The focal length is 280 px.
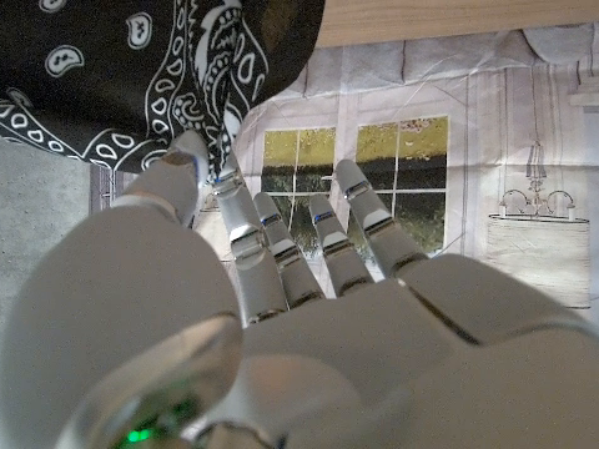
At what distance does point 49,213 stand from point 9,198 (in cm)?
9.9

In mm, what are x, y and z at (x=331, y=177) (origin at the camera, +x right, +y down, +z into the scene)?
(59, -82, 546)

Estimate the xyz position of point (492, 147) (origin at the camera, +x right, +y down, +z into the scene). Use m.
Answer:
(0.293, -0.108, 0.459)

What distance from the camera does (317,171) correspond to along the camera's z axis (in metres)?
0.562

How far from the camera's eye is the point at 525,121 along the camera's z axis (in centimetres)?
45.5

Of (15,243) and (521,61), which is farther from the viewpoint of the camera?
(15,243)

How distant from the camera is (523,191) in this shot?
1.435 feet

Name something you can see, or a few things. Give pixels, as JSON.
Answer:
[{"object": "cloth", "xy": [106, 86]}]

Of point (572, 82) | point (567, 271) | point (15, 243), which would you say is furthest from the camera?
point (15, 243)

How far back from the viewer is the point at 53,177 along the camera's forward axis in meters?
0.743

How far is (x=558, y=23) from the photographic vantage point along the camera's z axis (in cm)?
47.9

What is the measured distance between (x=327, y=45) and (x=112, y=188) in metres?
0.641

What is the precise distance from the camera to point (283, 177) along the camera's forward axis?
0.581 m

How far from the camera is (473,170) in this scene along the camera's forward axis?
45.9cm

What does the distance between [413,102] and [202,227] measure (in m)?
0.490

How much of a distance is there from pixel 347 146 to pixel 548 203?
0.308 m

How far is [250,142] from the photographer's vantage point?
61.2cm

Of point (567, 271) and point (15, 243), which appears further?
point (15, 243)
